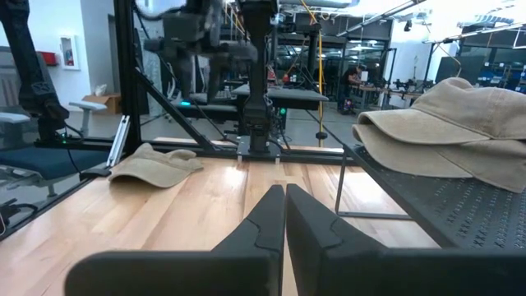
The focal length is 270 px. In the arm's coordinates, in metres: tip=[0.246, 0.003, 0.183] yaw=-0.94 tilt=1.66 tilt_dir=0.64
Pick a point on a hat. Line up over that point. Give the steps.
Hat: at (459, 114)
Where the gripper would land: below the image
Offset right in the image ≈ 0.232 m
Offset up in the image ≈ 0.226 m
Image right, in the arm's axes = (cos(yaw), sin(yaw)) = (cos(-0.94), sin(-0.94)) = (0.590, -0.808)
Image up, in the arm's axes = (-sin(yaw), cos(yaw)) = (0.808, 0.590)
Move = offset right · image right + offset up · image up = 0.232 · (0.590, -0.808) + 0.226 · (0.808, 0.590) = (0.319, -0.054) m
Target = tip + move = (0.246, 0.003) + (0.319, -0.054) = (0.565, -0.051) m
Distance to move = √(0.319² + (-0.054)²) = 0.324 m
Lined up to begin with (within 0.02 m)? 0.324 ≥ 0.02, so no
